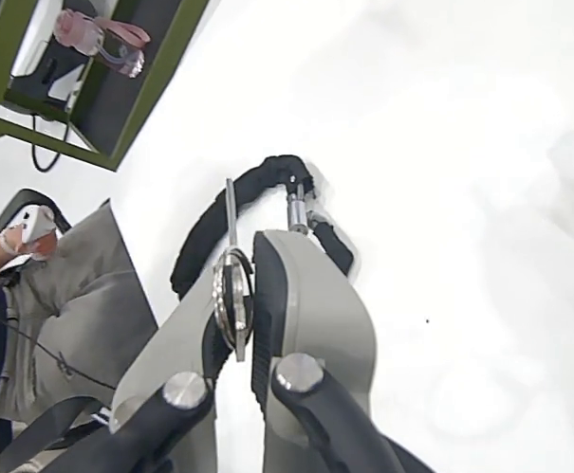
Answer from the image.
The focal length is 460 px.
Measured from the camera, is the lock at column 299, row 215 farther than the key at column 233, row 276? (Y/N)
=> Y.
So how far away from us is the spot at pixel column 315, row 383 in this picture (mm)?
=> It's about 85 millimetres away.
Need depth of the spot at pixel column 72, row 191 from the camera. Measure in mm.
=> Looks like 2104 millimetres.
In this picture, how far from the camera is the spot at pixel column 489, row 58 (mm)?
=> Around 368 millimetres.
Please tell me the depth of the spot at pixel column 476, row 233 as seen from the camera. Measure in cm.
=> 35 centimetres or so.
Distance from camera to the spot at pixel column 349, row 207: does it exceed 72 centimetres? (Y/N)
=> N.
